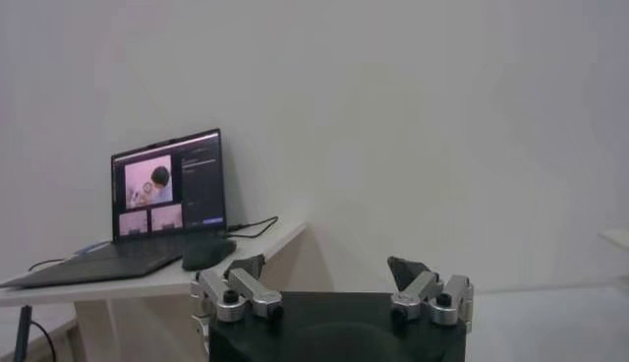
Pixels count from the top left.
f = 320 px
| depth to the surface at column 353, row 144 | 709 mm. |
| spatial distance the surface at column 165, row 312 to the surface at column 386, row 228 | 655 mm. |
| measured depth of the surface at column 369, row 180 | 708 mm. |
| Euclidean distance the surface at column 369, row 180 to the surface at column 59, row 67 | 927 mm. |
